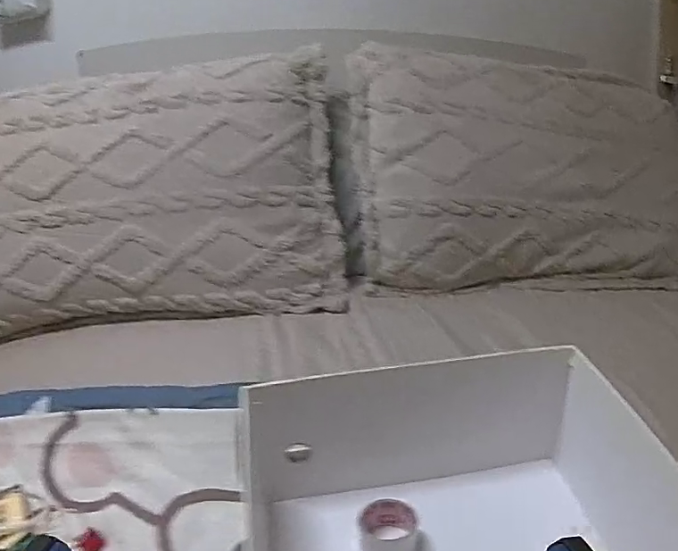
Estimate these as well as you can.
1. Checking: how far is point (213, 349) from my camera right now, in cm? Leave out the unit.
68.3
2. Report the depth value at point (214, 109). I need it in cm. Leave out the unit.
74.4
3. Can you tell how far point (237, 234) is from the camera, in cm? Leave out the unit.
76.2
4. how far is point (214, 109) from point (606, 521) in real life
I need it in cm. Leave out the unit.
68.5
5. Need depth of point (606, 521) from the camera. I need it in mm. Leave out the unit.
352
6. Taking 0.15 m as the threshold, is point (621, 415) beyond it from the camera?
yes
